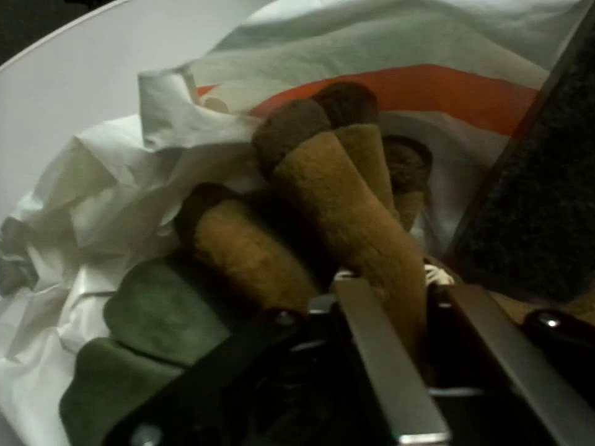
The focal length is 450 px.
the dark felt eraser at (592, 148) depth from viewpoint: 13.4 centimetres
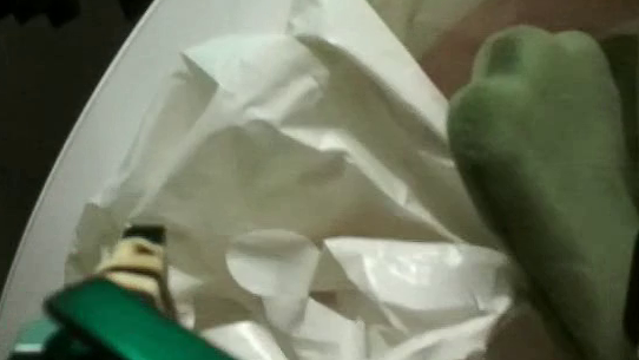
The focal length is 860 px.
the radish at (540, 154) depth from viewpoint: 16.9 centimetres
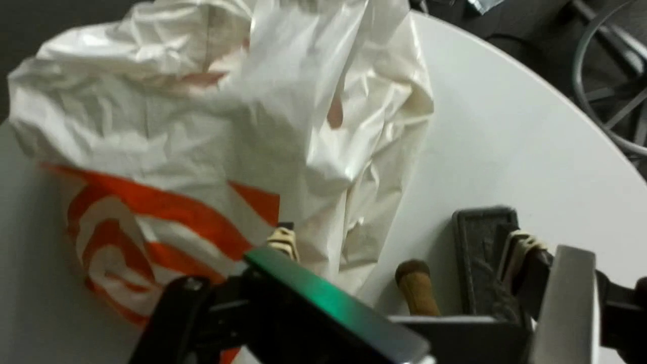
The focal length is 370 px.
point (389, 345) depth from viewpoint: 7.2 centimetres
